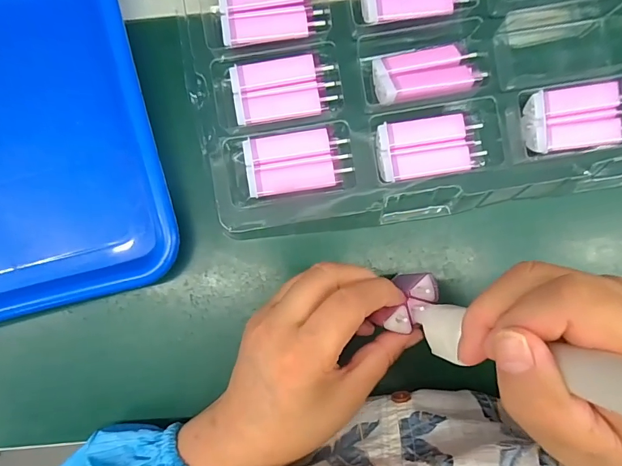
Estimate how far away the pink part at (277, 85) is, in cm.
28.0
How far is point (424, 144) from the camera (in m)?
0.28
